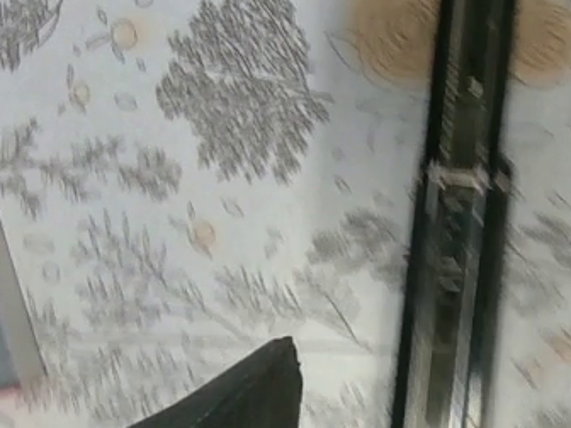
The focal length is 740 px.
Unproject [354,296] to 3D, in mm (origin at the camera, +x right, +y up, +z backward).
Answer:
(24, -28, -254)

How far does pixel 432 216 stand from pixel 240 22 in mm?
94

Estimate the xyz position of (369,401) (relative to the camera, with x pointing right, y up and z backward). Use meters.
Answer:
(0.030, -0.066, -0.257)

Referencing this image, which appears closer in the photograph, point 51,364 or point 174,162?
point 174,162

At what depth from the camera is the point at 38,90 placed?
11.10 inches

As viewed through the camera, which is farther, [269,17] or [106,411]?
[106,411]

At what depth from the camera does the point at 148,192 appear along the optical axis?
0.898 feet

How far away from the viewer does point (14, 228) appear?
0.292m

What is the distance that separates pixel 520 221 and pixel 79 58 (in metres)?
0.161

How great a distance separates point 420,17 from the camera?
23.6 cm

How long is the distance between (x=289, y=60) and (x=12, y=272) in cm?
13.0

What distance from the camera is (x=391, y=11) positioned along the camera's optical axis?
0.783 ft

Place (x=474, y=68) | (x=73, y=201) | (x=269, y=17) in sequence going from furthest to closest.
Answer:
1. (x=73, y=201)
2. (x=269, y=17)
3. (x=474, y=68)

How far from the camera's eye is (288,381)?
136 millimetres

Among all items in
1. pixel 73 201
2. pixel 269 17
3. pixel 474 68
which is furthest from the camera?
pixel 73 201

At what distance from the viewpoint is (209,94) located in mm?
262

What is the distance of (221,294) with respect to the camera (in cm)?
27.0

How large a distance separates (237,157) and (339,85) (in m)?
0.043

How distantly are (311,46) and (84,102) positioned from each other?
0.275 ft

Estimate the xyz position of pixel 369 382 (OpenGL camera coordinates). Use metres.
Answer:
(0.030, -0.059, -0.256)

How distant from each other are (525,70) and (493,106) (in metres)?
0.028

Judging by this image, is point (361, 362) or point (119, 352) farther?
point (119, 352)

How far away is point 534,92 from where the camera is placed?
22.7 centimetres
